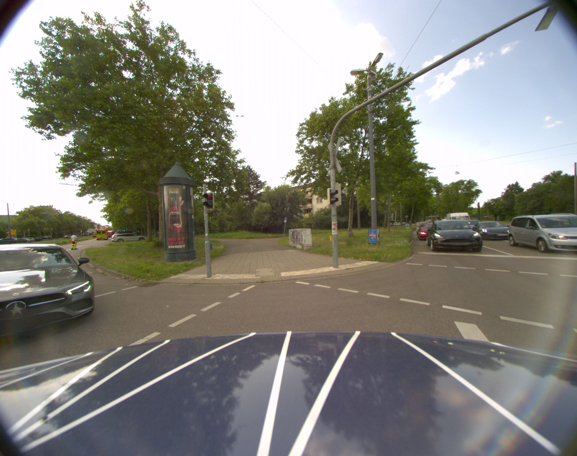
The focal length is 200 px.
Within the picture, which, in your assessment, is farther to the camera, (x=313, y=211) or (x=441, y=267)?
(x=313, y=211)

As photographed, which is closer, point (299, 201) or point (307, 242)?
point (307, 242)

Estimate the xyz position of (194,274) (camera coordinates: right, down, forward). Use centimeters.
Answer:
(-385, 180, 819)

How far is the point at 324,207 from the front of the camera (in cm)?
5631

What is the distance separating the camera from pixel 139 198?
3214cm

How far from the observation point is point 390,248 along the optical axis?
441 inches

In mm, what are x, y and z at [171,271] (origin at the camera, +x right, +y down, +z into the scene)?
(-4764, 1684, 8191)

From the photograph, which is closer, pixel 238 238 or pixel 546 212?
pixel 238 238

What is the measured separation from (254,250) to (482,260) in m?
13.2

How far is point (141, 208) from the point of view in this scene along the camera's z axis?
34.2 meters

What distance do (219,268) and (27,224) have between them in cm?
9508

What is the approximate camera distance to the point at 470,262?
313 inches

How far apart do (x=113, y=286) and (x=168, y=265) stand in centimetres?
315

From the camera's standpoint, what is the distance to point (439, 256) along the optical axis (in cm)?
958

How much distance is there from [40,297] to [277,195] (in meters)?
30.0

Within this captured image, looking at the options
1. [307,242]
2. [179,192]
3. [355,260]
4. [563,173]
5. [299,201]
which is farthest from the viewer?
[563,173]

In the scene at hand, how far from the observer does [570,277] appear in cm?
552

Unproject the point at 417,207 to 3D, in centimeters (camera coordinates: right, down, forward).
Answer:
(3883, -699, 6133)

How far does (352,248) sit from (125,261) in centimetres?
1334

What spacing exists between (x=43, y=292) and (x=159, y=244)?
1442cm

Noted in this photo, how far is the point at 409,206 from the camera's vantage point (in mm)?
57026

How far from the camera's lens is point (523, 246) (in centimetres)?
989

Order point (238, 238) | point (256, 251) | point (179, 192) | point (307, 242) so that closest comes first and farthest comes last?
1. point (179, 192)
2. point (307, 242)
3. point (256, 251)
4. point (238, 238)
